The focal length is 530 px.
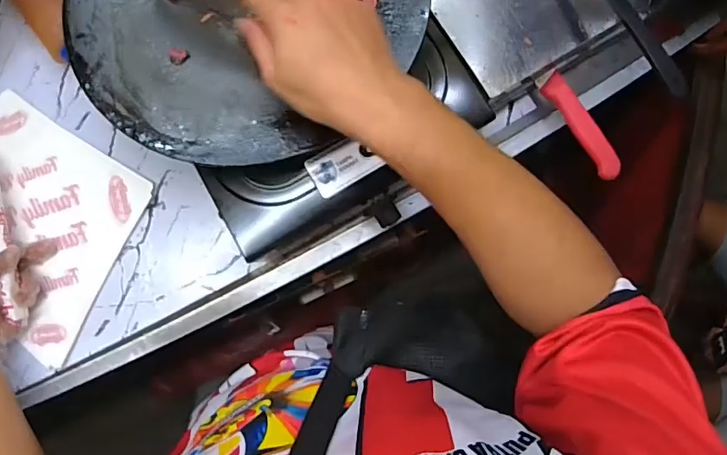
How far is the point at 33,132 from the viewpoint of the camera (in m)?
0.53

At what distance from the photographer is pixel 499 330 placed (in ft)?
1.64

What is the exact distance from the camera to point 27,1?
513 mm

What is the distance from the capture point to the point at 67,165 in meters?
0.54

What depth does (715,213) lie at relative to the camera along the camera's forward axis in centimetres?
114.2

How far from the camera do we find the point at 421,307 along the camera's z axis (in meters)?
0.50

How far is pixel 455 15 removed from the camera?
52.7 centimetres

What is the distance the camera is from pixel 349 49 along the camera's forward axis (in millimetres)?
330

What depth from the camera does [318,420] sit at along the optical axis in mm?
357

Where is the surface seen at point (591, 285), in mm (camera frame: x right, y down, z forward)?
(168, 44, 363)
